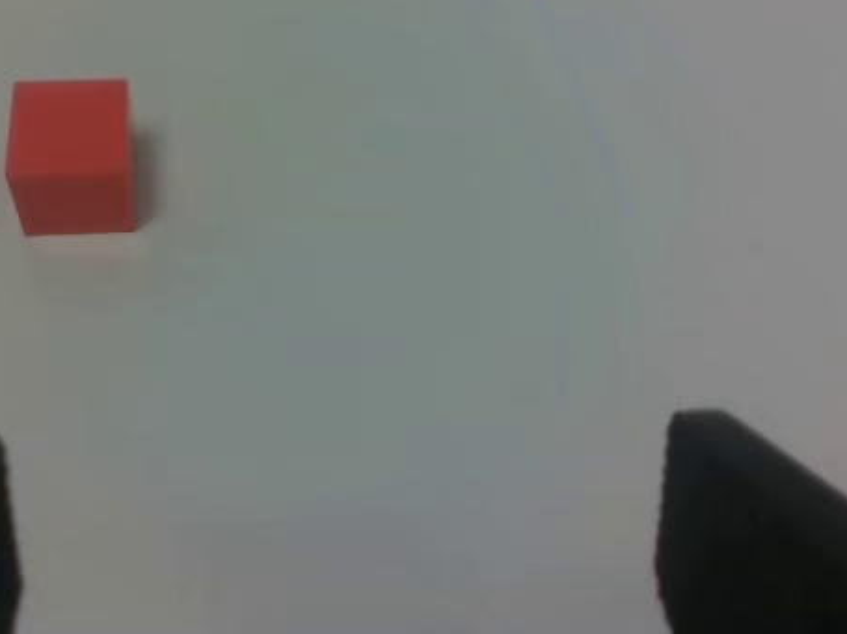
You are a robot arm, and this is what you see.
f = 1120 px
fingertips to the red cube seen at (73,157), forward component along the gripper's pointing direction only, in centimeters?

roughly 25.8 centimeters

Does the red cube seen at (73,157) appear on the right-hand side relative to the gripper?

nope

